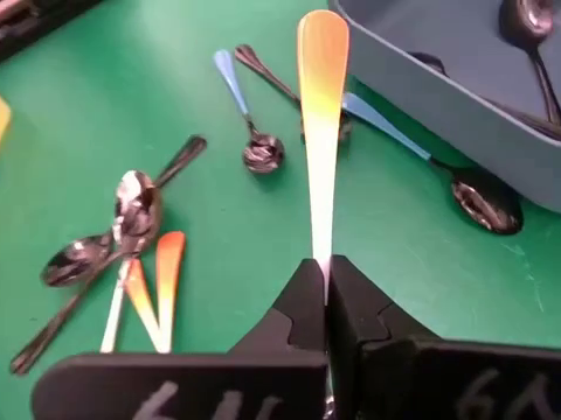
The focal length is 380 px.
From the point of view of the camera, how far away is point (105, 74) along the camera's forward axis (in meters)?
0.41

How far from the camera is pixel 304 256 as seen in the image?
0.28 meters

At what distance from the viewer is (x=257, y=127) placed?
336 millimetres

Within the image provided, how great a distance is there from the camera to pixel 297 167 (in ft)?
1.02

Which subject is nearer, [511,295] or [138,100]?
[511,295]

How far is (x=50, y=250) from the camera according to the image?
321 mm

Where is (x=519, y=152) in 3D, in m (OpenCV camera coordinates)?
(0.137, -0.033, 0.218)

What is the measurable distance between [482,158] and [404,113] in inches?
2.77

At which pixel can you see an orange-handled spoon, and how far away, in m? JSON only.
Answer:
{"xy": [320, 128], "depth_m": 0.119}

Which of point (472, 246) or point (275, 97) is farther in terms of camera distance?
point (275, 97)

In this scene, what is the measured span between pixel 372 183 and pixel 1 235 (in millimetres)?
332

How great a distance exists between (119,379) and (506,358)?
0.04 meters

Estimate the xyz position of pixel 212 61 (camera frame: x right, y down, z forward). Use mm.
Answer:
(-70, -152, 387)

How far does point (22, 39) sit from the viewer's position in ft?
1.51

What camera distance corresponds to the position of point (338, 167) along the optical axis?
1.001 feet

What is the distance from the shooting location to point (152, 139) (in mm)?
354

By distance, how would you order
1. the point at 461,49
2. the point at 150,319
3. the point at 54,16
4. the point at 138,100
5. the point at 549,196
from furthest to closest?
the point at 54,16, the point at 138,100, the point at 461,49, the point at 150,319, the point at 549,196

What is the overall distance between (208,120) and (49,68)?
0.24 meters
